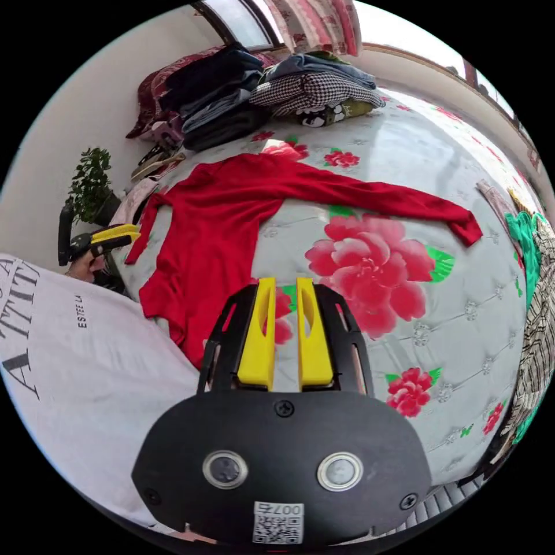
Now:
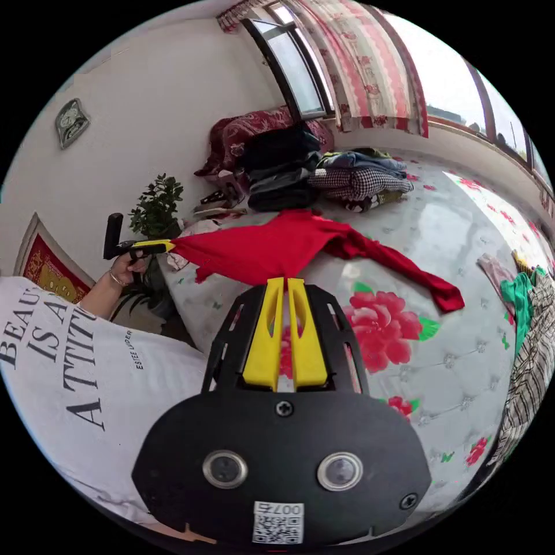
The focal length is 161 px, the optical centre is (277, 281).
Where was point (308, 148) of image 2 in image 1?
[245, 66]
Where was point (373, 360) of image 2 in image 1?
[373, 317]
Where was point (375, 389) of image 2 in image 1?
[382, 359]
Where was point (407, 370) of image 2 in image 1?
[423, 328]
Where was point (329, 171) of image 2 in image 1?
[274, 82]
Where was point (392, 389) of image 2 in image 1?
[405, 358]
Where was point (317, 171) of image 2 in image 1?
[259, 87]
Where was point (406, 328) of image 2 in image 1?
[413, 262]
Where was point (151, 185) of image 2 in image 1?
[79, 166]
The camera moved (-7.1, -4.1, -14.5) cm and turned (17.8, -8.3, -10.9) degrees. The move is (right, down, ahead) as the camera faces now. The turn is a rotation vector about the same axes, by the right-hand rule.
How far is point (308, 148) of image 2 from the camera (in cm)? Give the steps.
Same point in image 1: (245, 66)
Lens distortion: too large to triangulate
Depth ≈ 62.4 cm
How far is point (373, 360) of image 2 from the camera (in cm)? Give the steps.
Same point in image 1: (373, 317)
Lens distortion: too large to triangulate
Depth ≈ 30.5 cm
